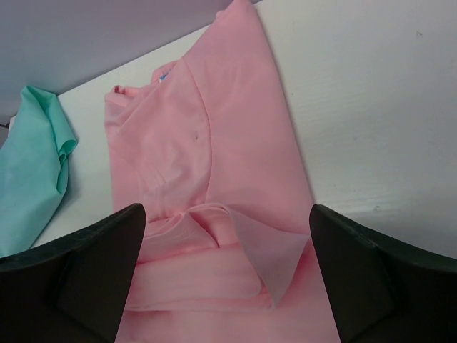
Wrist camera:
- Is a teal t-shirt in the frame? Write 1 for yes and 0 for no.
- 1
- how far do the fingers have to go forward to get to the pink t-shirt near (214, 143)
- about 11.7 cm
